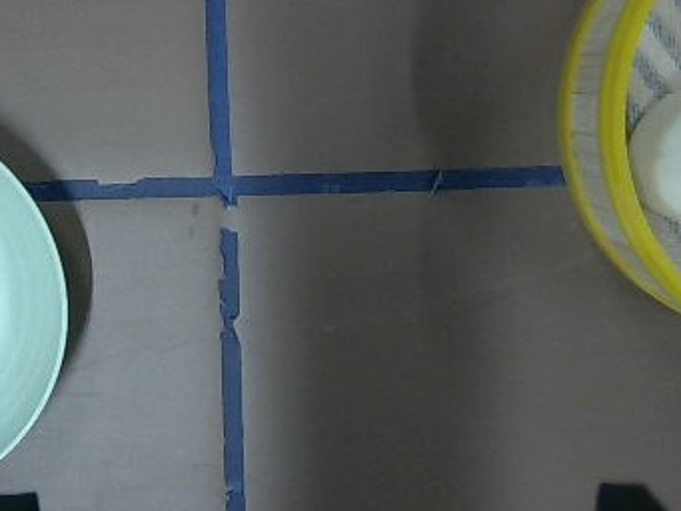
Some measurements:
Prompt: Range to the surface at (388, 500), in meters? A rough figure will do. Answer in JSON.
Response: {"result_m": 0.50}

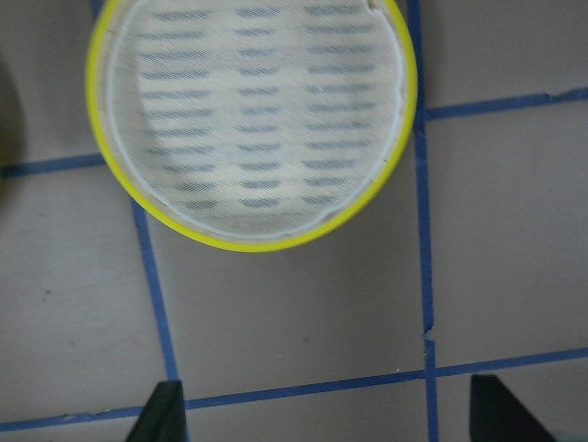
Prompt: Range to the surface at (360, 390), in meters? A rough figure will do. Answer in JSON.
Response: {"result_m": 0.45}

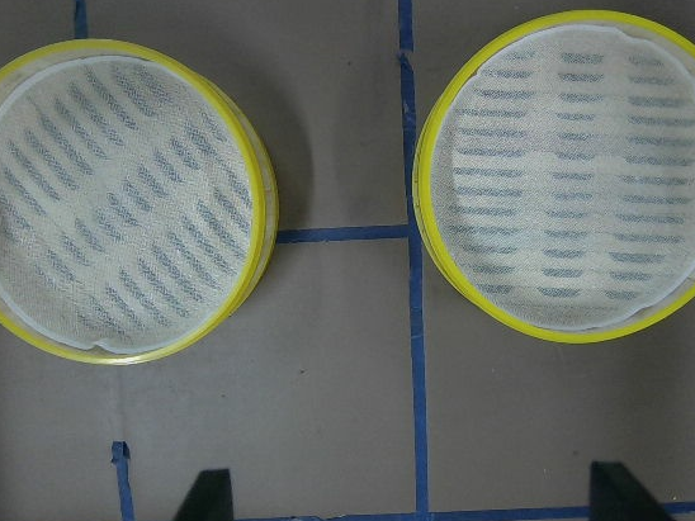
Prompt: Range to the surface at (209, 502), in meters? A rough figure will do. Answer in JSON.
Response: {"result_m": 0.13}

